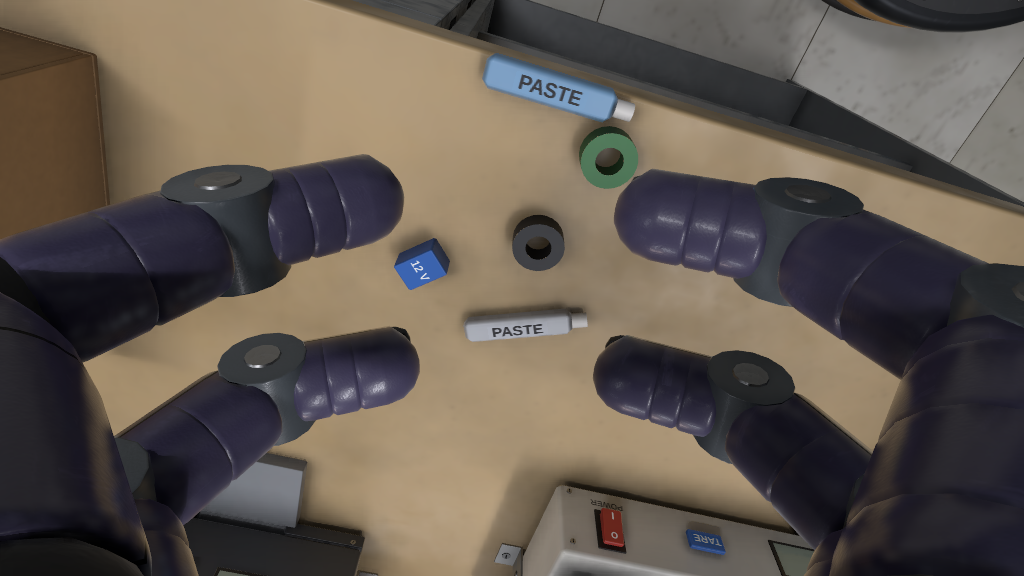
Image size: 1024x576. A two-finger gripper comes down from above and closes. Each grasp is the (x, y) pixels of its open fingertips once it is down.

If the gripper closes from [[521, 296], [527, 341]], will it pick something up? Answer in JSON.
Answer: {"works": true}

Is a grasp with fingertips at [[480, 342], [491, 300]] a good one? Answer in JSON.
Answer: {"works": true}

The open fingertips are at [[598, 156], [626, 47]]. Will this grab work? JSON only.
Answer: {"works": false, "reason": "blocked"}

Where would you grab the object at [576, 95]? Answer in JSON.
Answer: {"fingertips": [[547, 125], [571, 50]]}

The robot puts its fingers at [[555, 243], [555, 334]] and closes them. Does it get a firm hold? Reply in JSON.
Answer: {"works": false, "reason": "finger_hits_object"}

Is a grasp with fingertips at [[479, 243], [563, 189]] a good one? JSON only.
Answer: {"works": false, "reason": "slips"}

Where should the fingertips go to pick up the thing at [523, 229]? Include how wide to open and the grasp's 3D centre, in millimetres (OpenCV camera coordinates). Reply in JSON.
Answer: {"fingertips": [[495, 241], [580, 238]], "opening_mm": 53, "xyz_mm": [16, -30, 358]}

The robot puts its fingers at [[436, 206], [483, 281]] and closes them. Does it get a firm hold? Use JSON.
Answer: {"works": false, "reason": "misses"}

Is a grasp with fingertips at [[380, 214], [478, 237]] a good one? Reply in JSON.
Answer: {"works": false, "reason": "slips"}

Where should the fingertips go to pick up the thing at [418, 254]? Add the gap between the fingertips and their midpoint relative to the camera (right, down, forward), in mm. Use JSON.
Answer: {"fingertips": [[406, 231], [441, 285]], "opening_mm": 43, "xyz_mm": [-56, -18, 367]}

